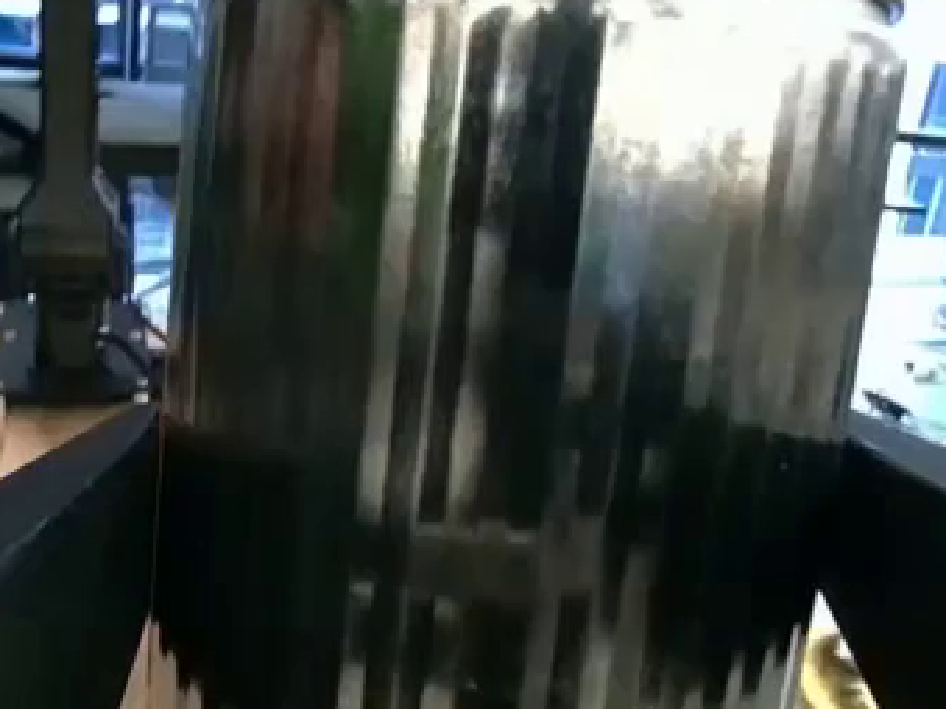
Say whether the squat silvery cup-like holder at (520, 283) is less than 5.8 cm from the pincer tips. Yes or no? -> Yes
